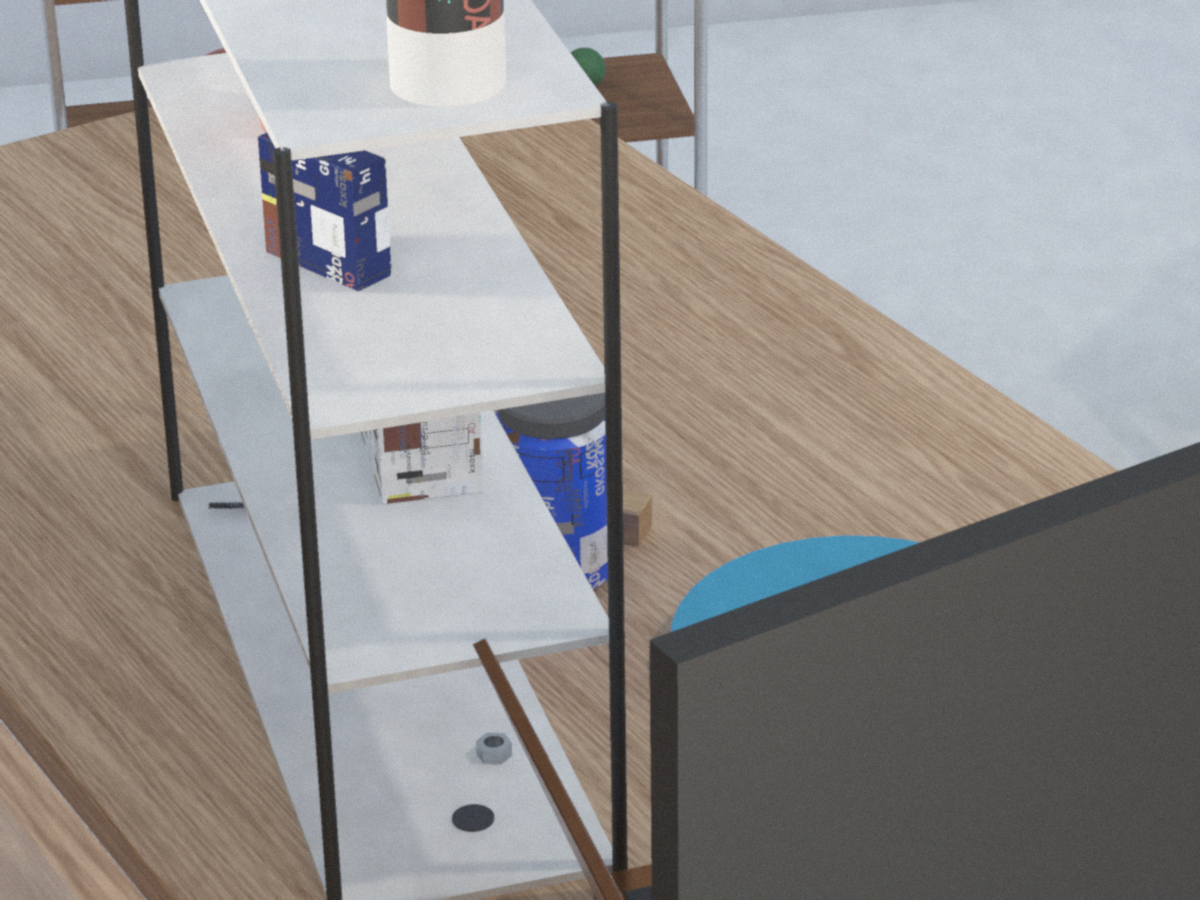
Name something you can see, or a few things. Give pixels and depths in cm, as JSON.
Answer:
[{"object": "coin", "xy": [473, 818], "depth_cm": 195.4}]

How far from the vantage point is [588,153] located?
276.7 centimetres

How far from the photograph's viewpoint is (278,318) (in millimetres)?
1822

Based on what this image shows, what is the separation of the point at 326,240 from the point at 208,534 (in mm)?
443

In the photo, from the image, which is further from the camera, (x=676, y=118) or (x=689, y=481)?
(x=676, y=118)

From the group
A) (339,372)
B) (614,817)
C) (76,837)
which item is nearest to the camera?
(76,837)

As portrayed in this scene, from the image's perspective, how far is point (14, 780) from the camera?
48.78 inches

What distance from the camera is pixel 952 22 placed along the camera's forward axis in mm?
4587

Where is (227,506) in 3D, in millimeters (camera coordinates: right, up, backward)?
(-257, -39, -2261)

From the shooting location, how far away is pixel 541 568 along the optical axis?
1.895 metres

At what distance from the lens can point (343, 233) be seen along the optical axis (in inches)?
72.25

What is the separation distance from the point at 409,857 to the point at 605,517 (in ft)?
1.061

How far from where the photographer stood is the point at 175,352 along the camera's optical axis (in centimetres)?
247.6

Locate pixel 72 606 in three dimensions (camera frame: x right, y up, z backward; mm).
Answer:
(-349, -104, -2175)

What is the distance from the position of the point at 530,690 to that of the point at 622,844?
19.2 cm

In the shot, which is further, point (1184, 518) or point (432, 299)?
point (432, 299)

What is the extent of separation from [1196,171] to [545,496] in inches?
87.32

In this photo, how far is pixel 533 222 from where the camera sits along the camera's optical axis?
8.715 feet
